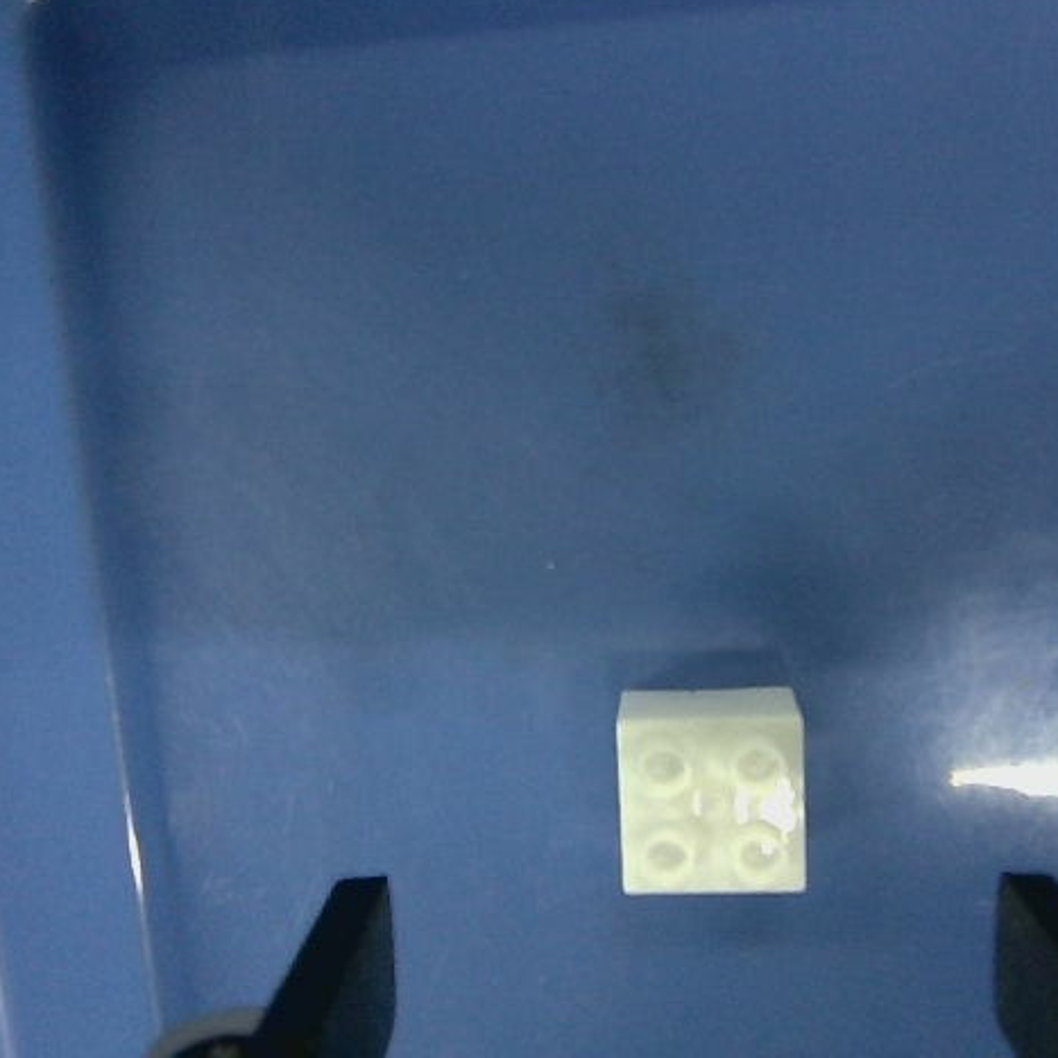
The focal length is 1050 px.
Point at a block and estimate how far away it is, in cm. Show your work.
Position in the image: (710, 762)
Opposite edges: (708, 691), (714, 891)
Size in pixels = √((714 - 708)² + (891 - 691)²) = 200 px
Actual size ≈ 3.5 cm
Depth = focal length × actual size / size in pixels = 1050 × 3.5 / 200 = 18.4 cm
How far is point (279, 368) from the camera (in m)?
0.20
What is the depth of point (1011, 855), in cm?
20.6
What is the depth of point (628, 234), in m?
0.19
